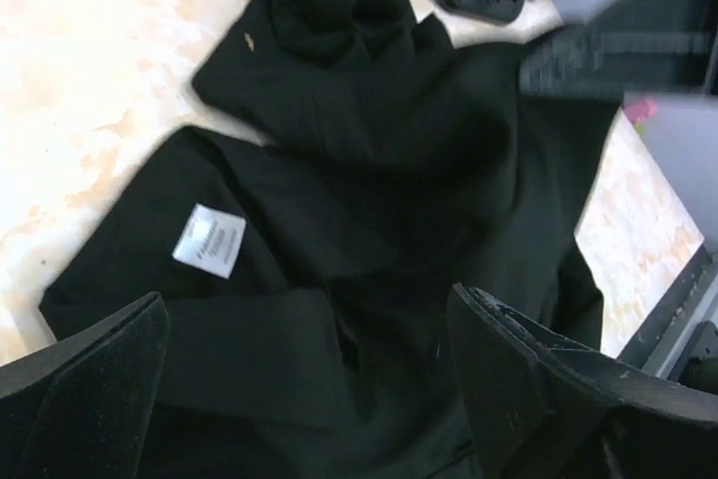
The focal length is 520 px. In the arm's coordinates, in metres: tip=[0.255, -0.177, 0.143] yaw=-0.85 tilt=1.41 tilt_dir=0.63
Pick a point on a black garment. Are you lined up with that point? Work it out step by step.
Black garment: at (415, 189)
Spot straight below the gripper: (209, 372)
Error right in the picture ≈ 0.095 m
Error up in the picture ≈ 0.105 m
Picture right, in the arm's axes = (cos(yaw), sin(yaw)) = (cos(-0.85), sin(-0.85)) = (0.660, -0.751)
Picture up, in the arm's axes = (-sin(yaw), cos(yaw)) = (0.751, 0.660)
Move = error right * picture right + error up * picture up = 0.095 * (0.660, -0.751) + 0.105 * (0.751, 0.660) = (0.142, -0.002) m
Target = tip + move = (0.255, -0.177) + (0.142, -0.002) = (0.397, -0.179) m
Distance to move = sqrt(0.142^2 + (-0.002)^2) = 0.142 m
Lined up (within 0.02 m)? 0.142 >= 0.02, so no
